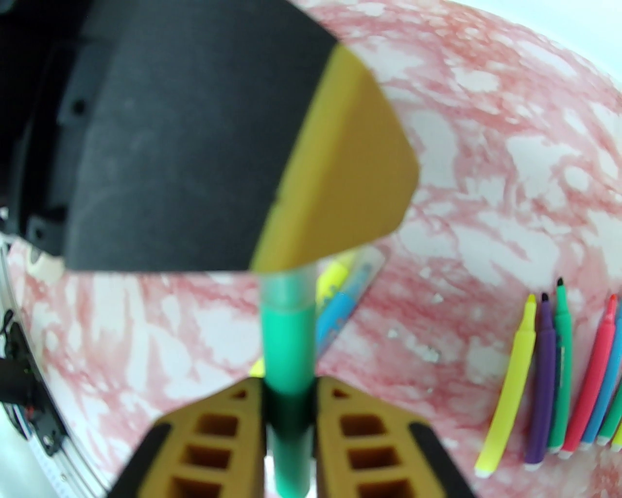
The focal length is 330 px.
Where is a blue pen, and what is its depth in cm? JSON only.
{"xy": [333, 319], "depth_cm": 19.5}
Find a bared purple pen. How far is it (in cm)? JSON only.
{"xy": [547, 338], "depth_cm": 14.3}
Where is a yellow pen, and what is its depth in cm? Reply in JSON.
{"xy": [495, 443], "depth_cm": 13.0}
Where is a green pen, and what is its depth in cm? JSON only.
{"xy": [288, 293], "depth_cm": 7.8}
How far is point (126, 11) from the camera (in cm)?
3.8
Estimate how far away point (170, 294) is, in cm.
25.4
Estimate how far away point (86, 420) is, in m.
0.230
